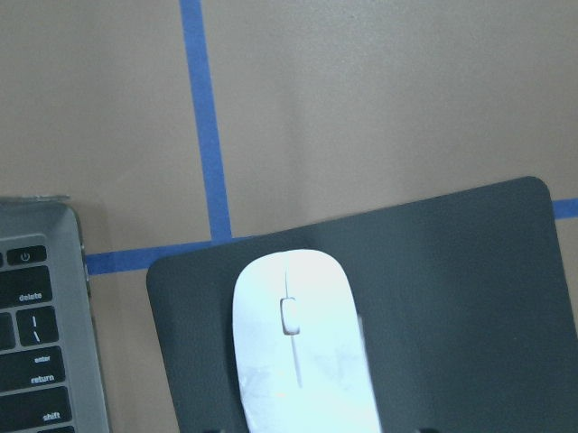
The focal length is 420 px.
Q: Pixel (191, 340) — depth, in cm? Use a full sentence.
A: Seen from the camera, pixel (191, 340) lies at a depth of 20.4 cm.
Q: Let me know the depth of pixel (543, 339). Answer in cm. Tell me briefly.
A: The camera depth at pixel (543, 339) is 21.9 cm.
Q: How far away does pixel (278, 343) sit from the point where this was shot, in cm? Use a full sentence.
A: As far as I can tell, pixel (278, 343) is 19.6 cm from the camera.
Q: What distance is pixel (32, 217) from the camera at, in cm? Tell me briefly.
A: The distance from the camera to pixel (32, 217) is 19.0 cm.
